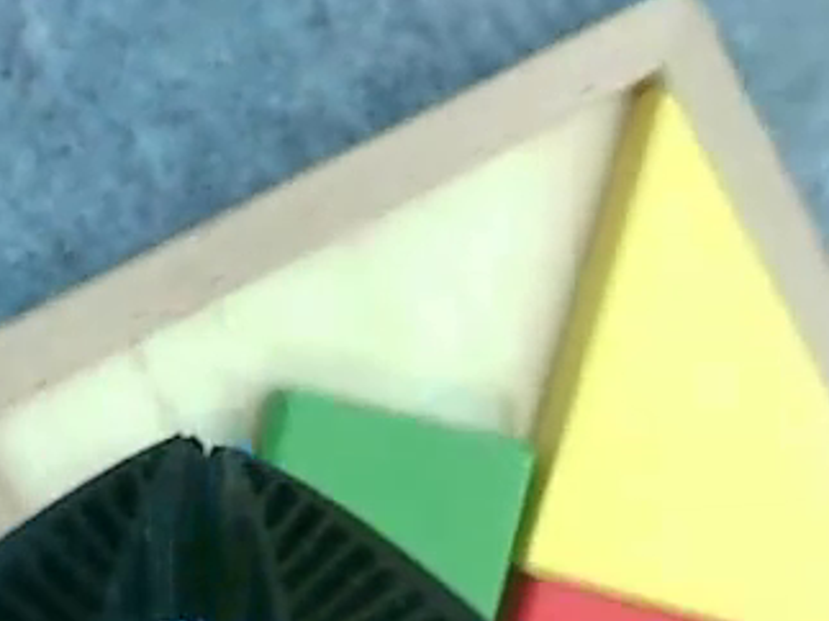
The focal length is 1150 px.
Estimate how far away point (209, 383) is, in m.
0.15
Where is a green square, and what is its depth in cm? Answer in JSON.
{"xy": [437, 486], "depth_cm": 15.0}
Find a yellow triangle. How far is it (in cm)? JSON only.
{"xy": [709, 491], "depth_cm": 15.5}
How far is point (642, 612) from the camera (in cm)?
15.5
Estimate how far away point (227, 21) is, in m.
0.16
